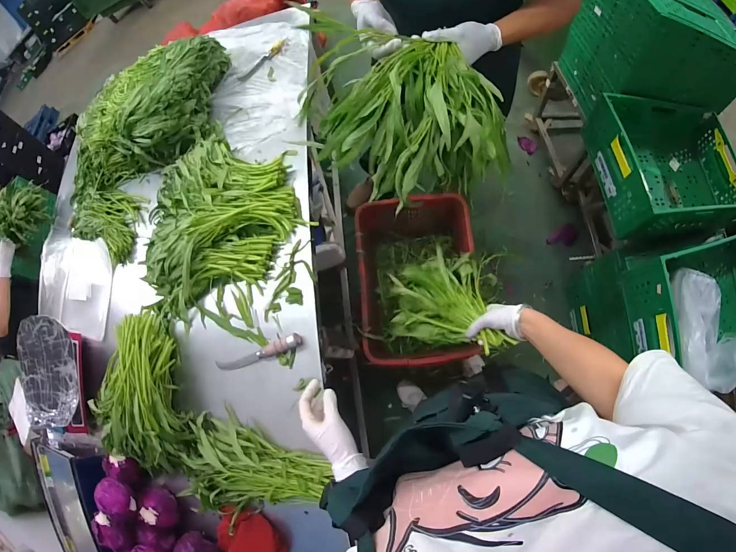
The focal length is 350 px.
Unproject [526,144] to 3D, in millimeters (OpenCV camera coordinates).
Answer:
(803, -669, 1541)

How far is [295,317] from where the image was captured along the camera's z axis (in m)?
0.669

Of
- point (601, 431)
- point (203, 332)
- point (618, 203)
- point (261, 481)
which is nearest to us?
point (601, 431)

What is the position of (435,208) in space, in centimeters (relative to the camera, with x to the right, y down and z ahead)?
(25.3, -25.4, 127.2)

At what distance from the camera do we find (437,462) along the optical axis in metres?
0.312

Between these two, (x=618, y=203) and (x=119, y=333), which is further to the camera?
(x=618, y=203)

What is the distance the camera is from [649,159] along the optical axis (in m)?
0.875

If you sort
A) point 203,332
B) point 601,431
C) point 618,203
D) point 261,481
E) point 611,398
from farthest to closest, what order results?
point 618,203 → point 203,332 → point 261,481 → point 611,398 → point 601,431

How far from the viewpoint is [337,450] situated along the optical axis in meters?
0.426

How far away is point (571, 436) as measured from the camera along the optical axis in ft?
0.717

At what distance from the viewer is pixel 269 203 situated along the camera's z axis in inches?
27.02

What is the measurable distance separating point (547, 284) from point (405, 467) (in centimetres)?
131.8

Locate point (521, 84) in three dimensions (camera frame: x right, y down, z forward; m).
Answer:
(0.828, -1.048, 1.537)

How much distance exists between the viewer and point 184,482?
2.056 feet

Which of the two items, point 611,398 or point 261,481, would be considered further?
point 261,481

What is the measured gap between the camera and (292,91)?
0.789 meters

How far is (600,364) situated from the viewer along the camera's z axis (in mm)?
370

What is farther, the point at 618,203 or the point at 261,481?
the point at 618,203

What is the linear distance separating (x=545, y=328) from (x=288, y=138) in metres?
0.688

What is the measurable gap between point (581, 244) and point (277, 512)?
1.538 meters

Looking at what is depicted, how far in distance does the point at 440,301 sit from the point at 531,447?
41.8cm

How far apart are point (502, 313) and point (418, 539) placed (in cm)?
41.3

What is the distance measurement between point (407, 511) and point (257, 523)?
0.518 meters
